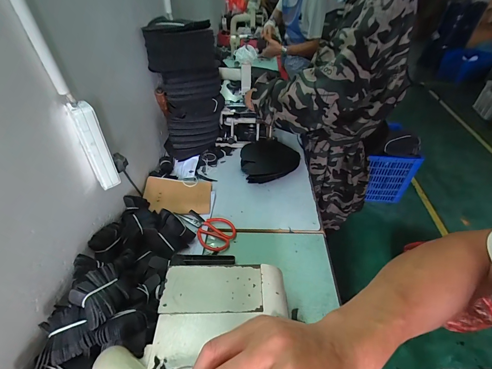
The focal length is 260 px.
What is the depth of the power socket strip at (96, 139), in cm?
50.2
